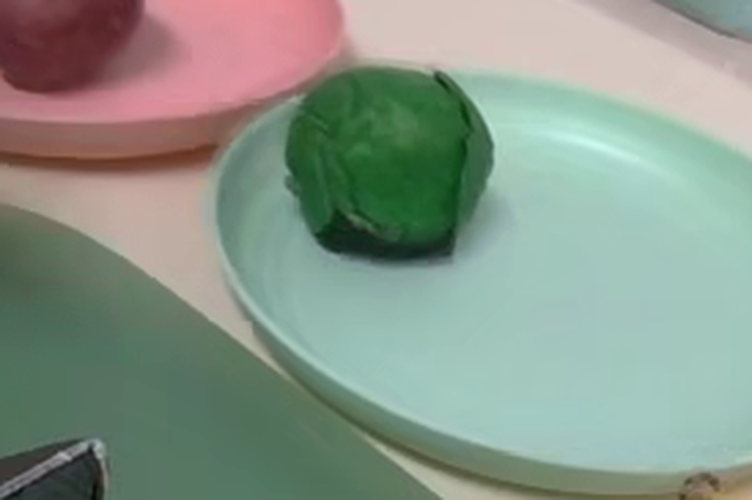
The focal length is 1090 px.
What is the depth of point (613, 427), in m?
0.275
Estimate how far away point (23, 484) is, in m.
0.083
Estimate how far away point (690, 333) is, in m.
0.310
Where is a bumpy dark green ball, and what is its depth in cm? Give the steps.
Pixel: (388, 141)
Edge pixels: (286, 162), (492, 162)
Apparent span = 492 - 286 = 206 px
Real span: about 5.9 cm
Distance = focal length * real span / apparent span = 1090 * 5.9 / 206 = 31.2 cm
